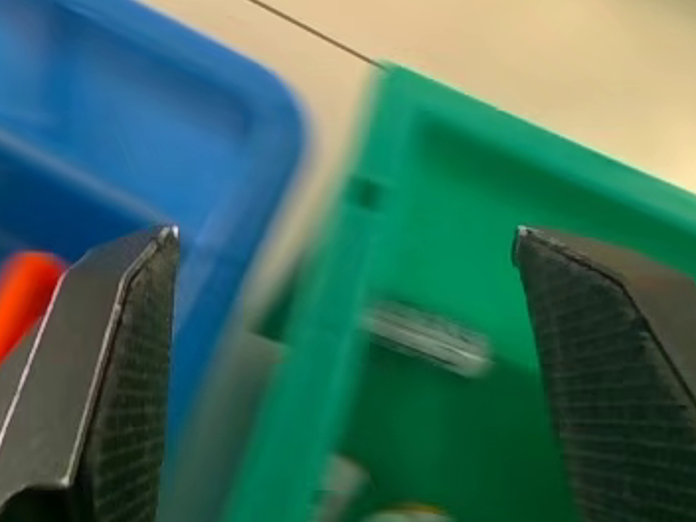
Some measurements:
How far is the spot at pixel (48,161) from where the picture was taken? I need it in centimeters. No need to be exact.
Roughly 21 centimeters.
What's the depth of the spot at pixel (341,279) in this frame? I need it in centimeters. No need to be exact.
Its depth is about 15 centimeters.
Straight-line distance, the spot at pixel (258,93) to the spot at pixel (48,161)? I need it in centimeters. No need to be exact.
Best guess: 8 centimeters.
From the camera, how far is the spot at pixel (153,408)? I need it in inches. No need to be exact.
About 3 inches from the camera.
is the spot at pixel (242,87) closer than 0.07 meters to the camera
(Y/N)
N
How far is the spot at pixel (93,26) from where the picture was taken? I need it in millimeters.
The depth is 163 millimeters.
